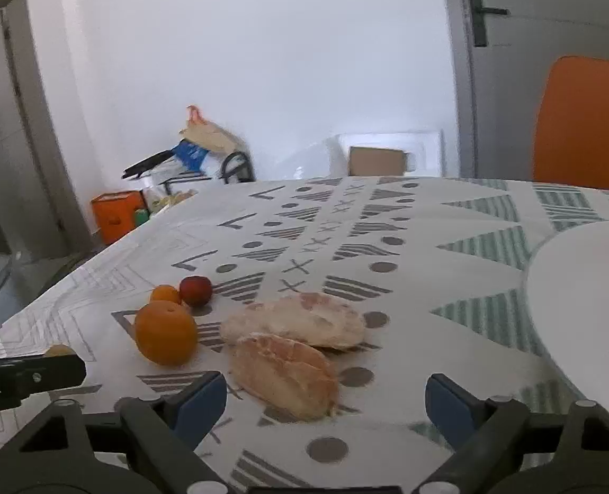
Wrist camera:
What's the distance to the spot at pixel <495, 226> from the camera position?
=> 307 mm.
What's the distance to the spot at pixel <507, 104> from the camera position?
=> 1340 mm.
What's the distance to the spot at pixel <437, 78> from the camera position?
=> 1424 mm.
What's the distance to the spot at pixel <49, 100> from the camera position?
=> 2123 mm.
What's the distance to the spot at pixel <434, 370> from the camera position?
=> 188 mm.
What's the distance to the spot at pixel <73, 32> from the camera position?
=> 2011 mm.
